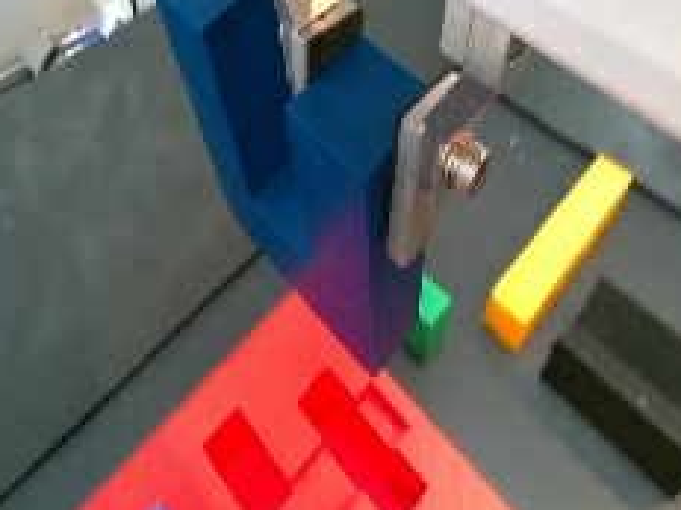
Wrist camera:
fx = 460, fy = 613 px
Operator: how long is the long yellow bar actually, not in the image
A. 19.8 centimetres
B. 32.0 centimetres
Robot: A.
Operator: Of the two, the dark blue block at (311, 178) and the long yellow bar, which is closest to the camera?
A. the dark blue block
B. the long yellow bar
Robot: A.
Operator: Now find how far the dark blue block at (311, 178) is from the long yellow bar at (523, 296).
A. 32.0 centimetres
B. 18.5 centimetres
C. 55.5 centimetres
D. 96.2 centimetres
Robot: A.
